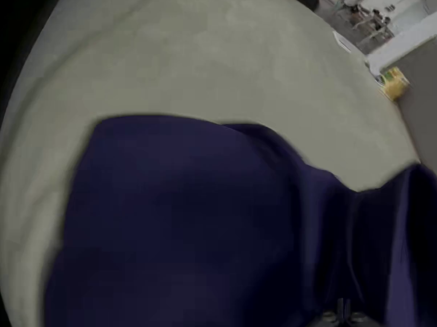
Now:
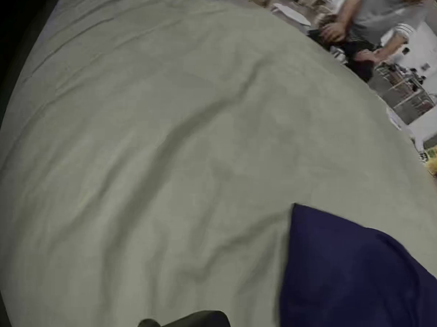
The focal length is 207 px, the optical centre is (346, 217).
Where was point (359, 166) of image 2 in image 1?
[264, 68]
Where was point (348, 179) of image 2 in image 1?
[239, 79]
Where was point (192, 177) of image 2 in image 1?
out of view
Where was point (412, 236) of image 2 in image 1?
[352, 157]
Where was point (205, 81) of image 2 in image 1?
out of view
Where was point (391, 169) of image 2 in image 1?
[323, 79]
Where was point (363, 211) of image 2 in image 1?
[258, 117]
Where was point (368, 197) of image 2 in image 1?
[273, 101]
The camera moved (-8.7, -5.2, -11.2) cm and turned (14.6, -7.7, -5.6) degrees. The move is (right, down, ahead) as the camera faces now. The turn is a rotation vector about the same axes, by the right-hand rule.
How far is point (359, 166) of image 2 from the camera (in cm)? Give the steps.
In image 1: (264, 68)
Lens distortion: too large to triangulate
Depth ≈ 39.3 cm
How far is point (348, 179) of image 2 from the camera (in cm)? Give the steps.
In image 1: (239, 79)
Lens distortion: too large to triangulate
Depth ≈ 34.7 cm
